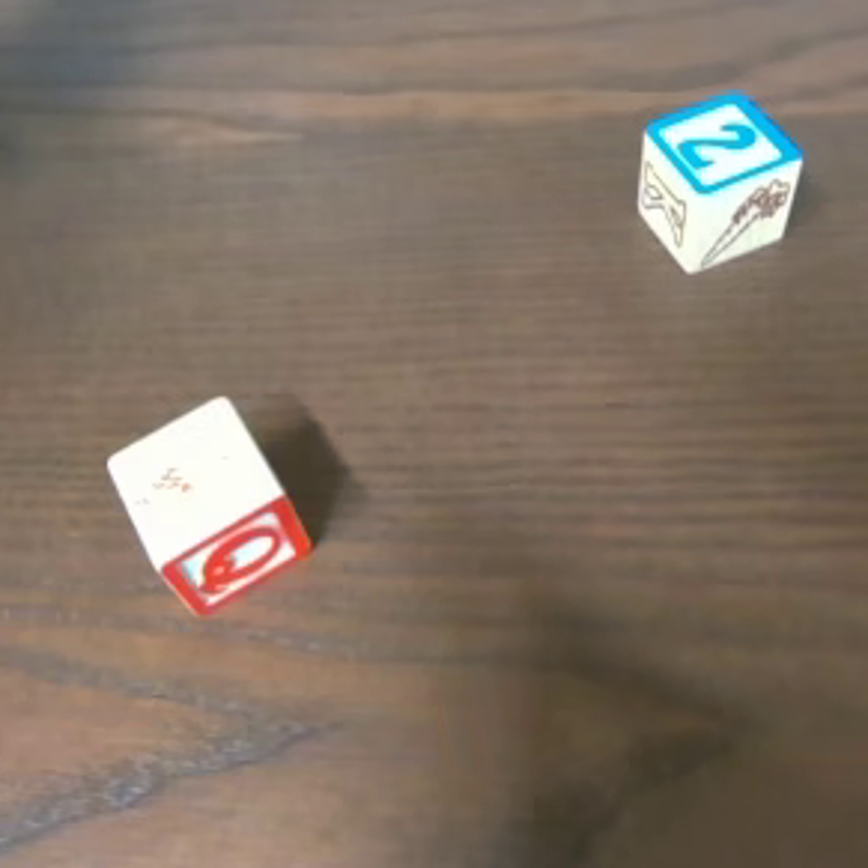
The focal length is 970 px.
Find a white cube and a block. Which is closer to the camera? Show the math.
White cube: pixel (720, 174), depth ~ 23.7 cm
Block: pixel (210, 508), depth ~ 20.4 cm
Comparison: 20.4 < 23.7
Closer: block
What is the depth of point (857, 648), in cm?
19.8
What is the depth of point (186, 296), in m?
0.274
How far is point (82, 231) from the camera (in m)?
0.294
